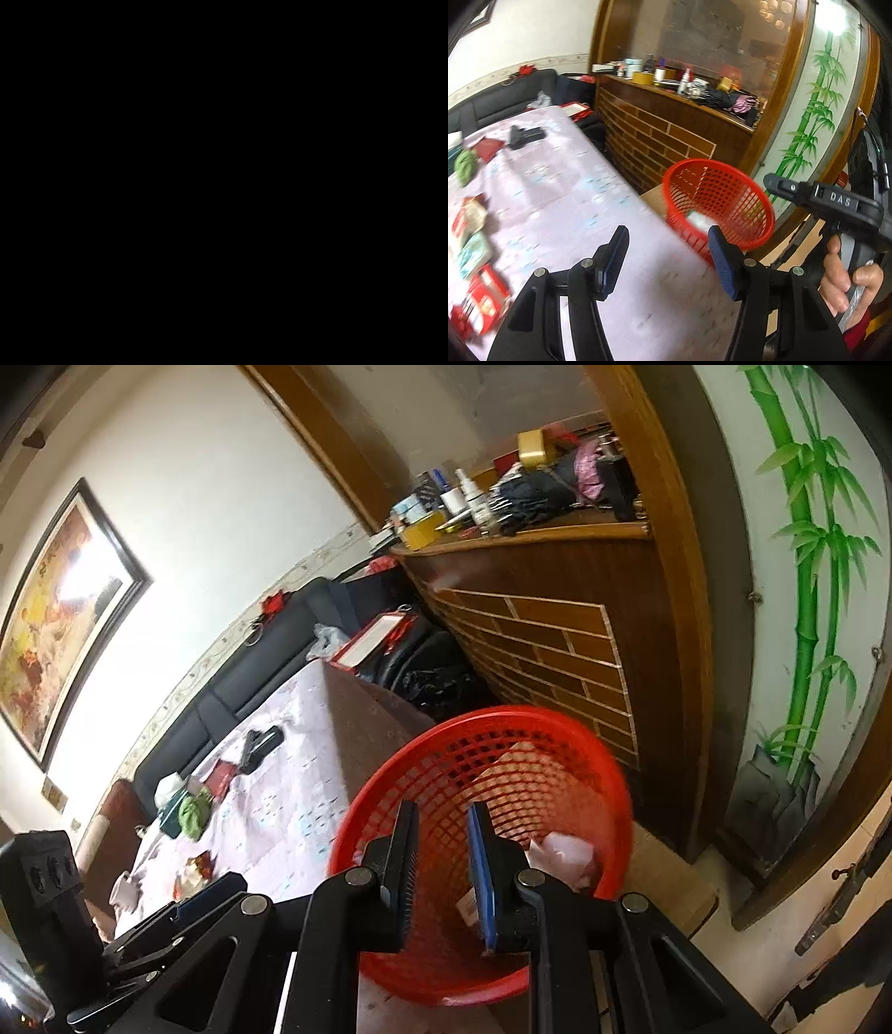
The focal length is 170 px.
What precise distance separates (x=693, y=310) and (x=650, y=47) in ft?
4.016

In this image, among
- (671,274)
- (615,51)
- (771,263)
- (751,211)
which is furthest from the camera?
(615,51)

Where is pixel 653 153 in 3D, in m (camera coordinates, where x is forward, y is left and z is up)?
(0.787, 0.071, 0.150)

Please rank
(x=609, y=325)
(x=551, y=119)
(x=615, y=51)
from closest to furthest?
(x=609, y=325) → (x=551, y=119) → (x=615, y=51)

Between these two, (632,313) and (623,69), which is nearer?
(632,313)

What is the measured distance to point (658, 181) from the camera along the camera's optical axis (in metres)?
0.854

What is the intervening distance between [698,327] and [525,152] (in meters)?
0.483

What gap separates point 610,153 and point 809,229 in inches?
47.87

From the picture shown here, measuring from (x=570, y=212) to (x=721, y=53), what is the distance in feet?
2.482

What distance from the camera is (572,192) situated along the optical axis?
254 mm

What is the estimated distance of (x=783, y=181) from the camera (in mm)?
157

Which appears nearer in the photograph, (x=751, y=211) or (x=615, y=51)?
(x=751, y=211)

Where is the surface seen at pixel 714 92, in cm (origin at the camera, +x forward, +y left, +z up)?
(50.1, -15.1, 31.3)

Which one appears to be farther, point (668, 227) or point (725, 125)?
point (725, 125)

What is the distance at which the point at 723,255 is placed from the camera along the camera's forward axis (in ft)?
0.262

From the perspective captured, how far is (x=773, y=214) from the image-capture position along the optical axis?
0.266m

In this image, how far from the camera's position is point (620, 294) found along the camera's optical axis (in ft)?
0.532

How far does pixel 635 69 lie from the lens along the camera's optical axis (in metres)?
0.772

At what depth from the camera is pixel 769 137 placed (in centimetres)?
44.3

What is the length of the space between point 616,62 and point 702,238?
3.814ft

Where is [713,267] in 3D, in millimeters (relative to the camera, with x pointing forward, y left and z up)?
(219, -63, -118)

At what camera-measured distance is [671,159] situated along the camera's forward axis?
0.738 meters

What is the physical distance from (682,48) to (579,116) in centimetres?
74.7
